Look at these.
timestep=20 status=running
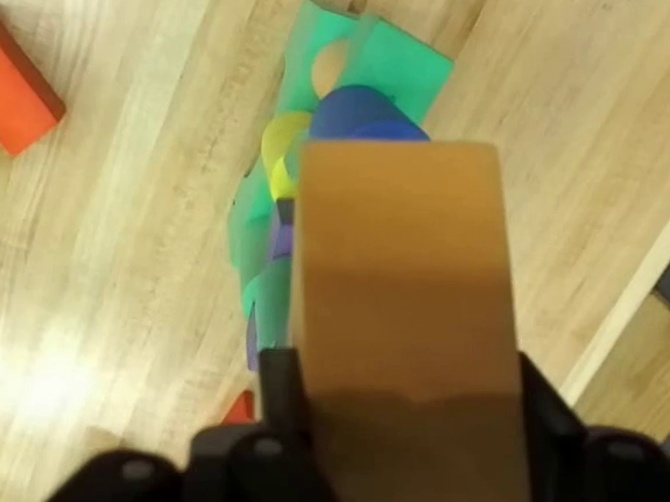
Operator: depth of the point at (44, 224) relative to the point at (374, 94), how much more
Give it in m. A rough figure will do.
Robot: ~0.20 m
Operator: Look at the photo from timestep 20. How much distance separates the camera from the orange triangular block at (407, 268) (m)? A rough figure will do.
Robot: ~0.16 m
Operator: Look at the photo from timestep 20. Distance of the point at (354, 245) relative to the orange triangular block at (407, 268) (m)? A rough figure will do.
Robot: ~0.01 m
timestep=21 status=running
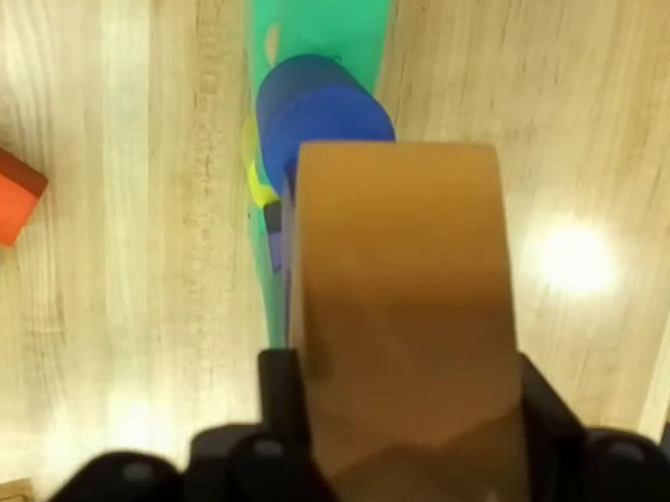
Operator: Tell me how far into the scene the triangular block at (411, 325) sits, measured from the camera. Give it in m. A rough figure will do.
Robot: ~0.16 m
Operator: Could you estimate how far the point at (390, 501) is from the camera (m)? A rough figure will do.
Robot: ~0.14 m
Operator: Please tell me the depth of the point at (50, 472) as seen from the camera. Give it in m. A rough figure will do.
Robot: ~0.57 m
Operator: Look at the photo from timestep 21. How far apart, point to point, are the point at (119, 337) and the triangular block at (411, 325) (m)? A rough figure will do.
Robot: ~0.41 m
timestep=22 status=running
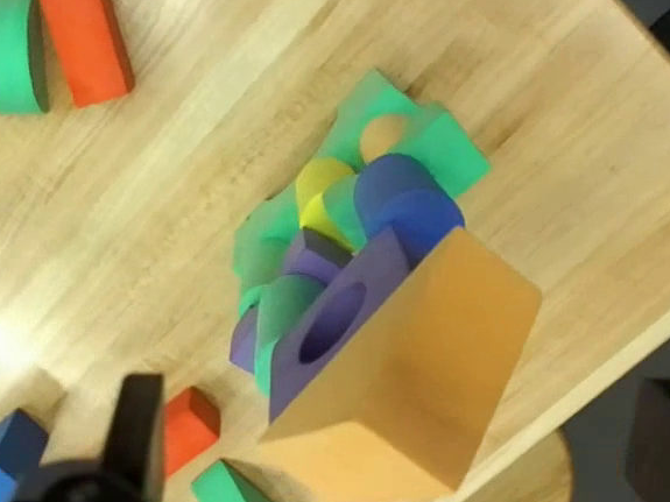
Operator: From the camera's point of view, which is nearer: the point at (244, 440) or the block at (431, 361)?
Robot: the block at (431, 361)
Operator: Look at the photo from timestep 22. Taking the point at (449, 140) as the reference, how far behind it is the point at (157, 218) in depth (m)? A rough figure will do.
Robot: ~0.19 m
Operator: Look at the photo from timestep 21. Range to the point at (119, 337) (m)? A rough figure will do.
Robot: ~0.54 m
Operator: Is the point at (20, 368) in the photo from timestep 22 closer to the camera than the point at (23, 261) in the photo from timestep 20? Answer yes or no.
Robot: no
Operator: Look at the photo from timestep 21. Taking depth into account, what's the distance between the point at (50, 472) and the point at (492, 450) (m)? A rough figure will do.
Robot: ~0.49 m
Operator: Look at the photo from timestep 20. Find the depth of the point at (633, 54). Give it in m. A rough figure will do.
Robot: ~0.57 m
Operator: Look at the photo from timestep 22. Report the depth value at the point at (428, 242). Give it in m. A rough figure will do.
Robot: ~0.34 m
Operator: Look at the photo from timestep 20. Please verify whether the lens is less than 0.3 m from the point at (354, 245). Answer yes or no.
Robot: yes
